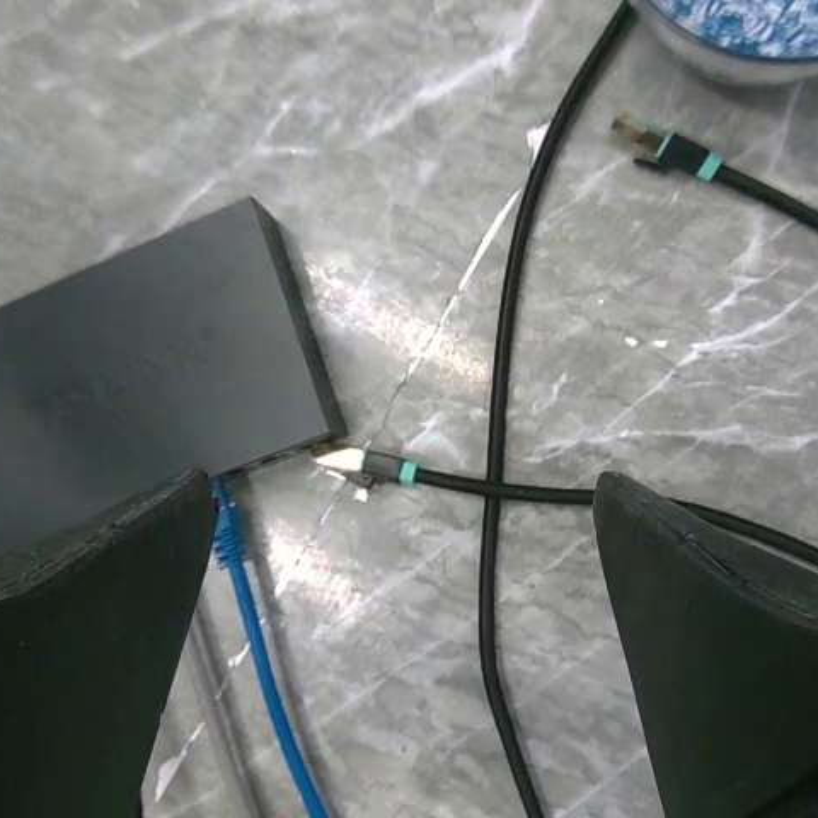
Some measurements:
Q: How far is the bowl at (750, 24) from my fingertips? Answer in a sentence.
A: Distance from the claw tips to the bowl at (750, 24) is estimated at 0.230 m.
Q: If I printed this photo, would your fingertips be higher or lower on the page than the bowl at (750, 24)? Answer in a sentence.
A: The fingertips are lower in the photo.
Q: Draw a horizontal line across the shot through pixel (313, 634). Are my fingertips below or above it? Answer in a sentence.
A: The fingertips appear above pixel (313, 634) in the shot.
